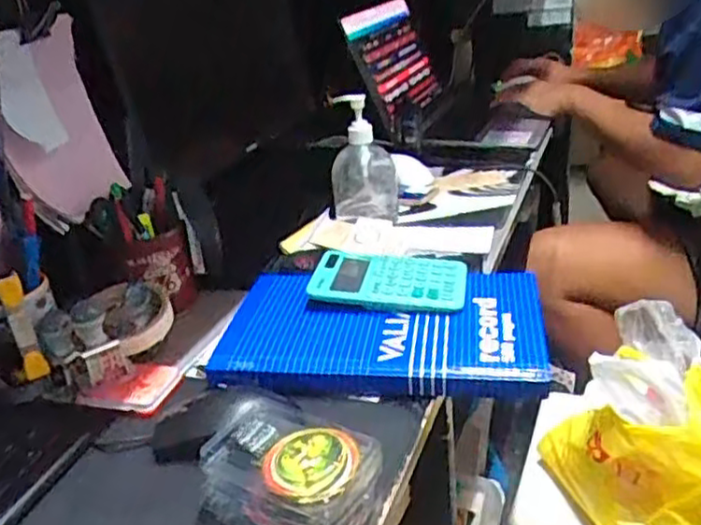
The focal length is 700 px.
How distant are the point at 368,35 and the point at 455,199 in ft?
2.126

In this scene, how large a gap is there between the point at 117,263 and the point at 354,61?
33.07 inches

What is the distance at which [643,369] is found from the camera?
73.7 centimetres

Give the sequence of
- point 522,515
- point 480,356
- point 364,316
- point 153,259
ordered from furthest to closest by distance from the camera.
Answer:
1. point 522,515
2. point 153,259
3. point 364,316
4. point 480,356

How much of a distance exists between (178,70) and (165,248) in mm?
704

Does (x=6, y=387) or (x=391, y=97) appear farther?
(x=391, y=97)

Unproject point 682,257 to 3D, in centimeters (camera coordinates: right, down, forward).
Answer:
(55.2, -0.9, 116.4)

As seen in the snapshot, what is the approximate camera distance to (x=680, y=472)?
70.6 cm

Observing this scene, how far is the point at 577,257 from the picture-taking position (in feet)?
3.855

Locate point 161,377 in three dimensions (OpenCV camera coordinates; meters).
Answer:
(-0.172, 0.105, 0.635)

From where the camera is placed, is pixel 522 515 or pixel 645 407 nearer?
pixel 645 407

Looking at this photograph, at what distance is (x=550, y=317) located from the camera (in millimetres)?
1265

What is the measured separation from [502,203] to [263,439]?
0.623 metres

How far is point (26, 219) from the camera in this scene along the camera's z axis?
2.081 ft

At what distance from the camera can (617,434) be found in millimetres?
738

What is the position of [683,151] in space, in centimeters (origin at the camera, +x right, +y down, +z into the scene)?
(52.2, -17.3, 109.7)

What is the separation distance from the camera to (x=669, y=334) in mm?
870

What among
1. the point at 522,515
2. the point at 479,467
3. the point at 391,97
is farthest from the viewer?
the point at 391,97

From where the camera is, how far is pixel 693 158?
1.080 m

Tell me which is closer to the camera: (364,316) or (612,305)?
(364,316)

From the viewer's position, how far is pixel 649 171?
1125 mm

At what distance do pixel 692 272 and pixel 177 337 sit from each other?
89.6cm

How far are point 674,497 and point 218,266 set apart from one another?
54.0 cm
